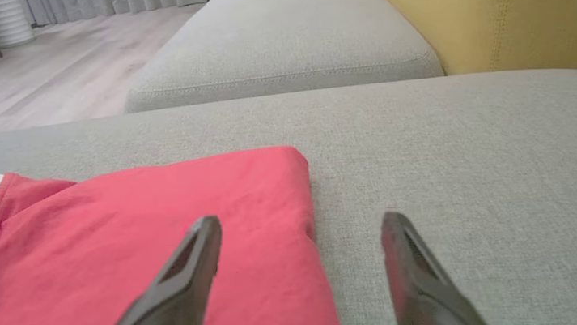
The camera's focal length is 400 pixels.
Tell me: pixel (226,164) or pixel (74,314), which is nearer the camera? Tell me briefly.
Going with pixel (74,314).
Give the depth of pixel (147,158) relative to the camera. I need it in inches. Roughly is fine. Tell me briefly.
Around 14 inches.
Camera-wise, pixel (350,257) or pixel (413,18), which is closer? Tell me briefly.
It looks like pixel (350,257) is nearer.
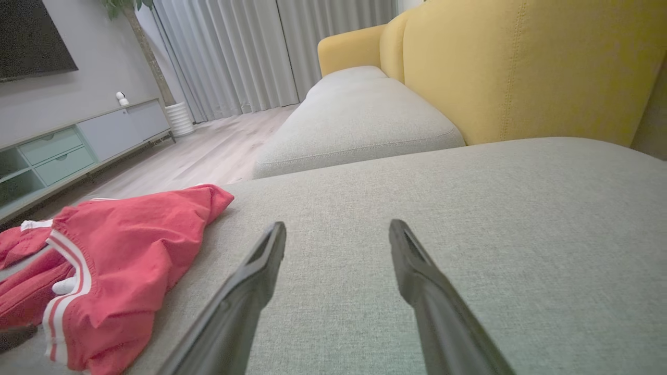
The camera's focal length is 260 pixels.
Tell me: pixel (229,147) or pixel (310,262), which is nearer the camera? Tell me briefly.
Going with pixel (310,262).
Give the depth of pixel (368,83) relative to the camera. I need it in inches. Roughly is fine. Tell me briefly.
Around 53 inches.
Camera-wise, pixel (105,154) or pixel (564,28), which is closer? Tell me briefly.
It looks like pixel (564,28) is nearer.
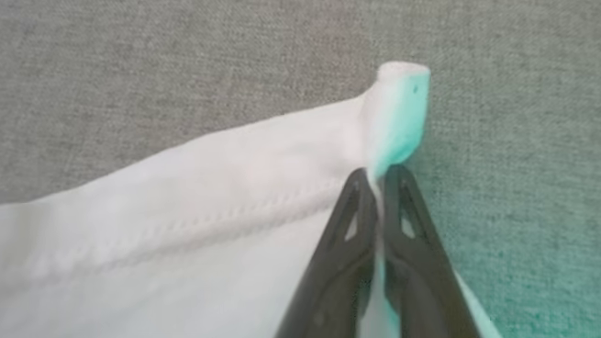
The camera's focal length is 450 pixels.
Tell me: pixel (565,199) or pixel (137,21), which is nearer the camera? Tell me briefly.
Going with pixel (565,199).
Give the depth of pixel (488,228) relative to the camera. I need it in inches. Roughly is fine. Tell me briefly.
Around 4 inches.
